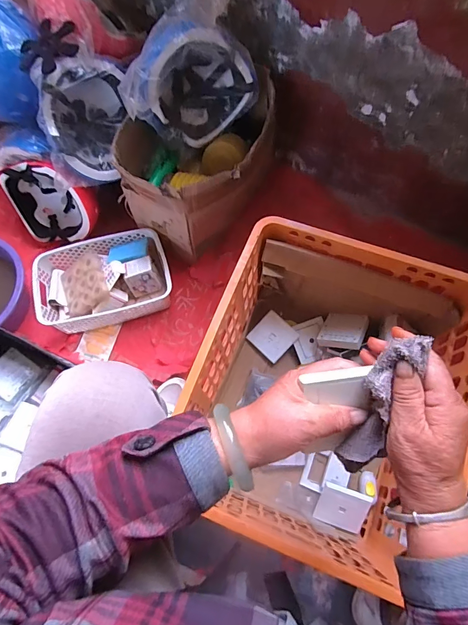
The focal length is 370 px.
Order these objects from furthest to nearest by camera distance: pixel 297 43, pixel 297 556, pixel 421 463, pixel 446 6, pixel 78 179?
pixel 78 179 → pixel 297 43 → pixel 446 6 → pixel 297 556 → pixel 421 463

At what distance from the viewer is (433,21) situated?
59.2 centimetres

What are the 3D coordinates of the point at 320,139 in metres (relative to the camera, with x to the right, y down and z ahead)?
(0.216, -0.431, 0.913)

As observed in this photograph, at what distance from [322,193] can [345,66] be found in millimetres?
318

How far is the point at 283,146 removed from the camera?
97.5 centimetres

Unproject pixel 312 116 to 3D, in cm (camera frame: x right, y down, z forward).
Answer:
(18.6, -46.3, 86.6)

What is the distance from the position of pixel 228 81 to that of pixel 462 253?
68.9cm

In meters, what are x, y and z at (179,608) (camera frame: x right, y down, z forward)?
(-0.041, 0.224, 0.278)

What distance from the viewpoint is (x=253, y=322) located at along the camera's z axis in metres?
0.828

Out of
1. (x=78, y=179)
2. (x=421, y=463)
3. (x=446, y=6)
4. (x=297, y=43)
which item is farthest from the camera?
(x=78, y=179)

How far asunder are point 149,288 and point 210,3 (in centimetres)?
54.2

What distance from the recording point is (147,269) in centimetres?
81.8

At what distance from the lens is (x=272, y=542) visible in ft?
1.510

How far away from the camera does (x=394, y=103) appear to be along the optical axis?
0.731 m

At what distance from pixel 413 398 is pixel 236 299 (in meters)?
0.375

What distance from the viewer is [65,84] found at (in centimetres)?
71.8

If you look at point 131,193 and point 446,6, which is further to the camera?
point 131,193

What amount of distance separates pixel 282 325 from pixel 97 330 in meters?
0.442

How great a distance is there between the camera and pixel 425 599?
0.256 meters

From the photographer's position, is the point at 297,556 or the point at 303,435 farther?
the point at 297,556

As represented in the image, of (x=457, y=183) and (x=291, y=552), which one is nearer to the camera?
(x=291, y=552)

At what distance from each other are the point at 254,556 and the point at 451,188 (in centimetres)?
89.7

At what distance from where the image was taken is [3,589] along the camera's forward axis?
22.9cm
